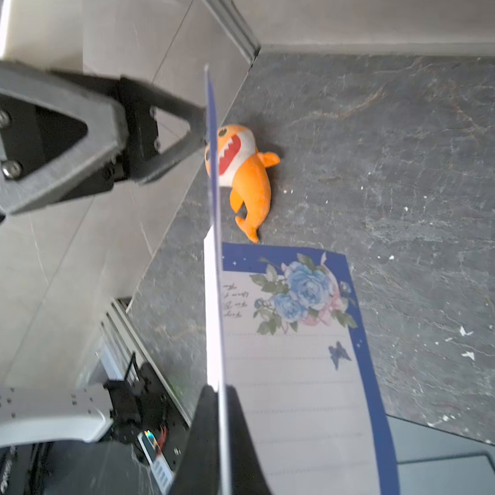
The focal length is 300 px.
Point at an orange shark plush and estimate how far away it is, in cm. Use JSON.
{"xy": [243, 165], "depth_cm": 55.8}
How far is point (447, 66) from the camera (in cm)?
44.6
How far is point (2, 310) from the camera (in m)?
0.650
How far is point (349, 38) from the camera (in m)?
0.562
